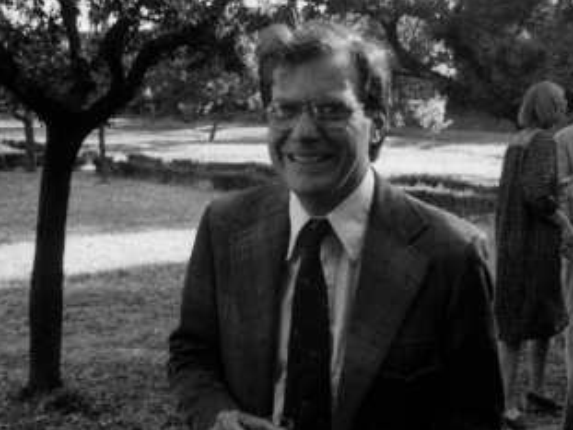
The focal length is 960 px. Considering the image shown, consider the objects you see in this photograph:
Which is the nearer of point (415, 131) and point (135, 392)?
point (135, 392)

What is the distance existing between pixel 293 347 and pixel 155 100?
29.8 feet

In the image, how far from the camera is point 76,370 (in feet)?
28.1

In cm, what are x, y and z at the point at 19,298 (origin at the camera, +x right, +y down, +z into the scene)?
(-362, 112, 1290)

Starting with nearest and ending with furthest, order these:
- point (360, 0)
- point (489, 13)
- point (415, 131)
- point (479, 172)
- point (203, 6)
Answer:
point (203, 6), point (360, 0), point (489, 13), point (479, 172), point (415, 131)

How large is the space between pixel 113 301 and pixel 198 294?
32.2ft

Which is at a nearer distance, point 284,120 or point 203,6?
point 284,120

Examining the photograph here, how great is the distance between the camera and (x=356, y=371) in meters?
2.42

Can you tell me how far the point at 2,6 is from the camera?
6.60 m

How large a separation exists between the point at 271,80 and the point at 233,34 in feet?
13.3

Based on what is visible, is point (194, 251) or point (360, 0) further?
point (360, 0)

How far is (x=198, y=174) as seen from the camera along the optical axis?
34.5 meters

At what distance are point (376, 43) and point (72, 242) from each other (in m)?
16.3

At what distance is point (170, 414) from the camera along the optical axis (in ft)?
23.7

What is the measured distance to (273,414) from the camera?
2551mm

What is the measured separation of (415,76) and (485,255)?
1221 cm

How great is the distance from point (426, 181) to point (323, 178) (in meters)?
27.9

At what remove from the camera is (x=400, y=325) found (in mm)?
2460

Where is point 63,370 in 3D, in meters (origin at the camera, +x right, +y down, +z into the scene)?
(-2.00, 1.39, 8.54)

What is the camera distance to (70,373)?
8417 mm

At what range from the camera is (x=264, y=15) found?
6526 millimetres

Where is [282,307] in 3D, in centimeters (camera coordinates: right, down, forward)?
(-1, 25, 262)

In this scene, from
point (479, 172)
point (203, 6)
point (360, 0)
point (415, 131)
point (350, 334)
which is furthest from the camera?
point (415, 131)
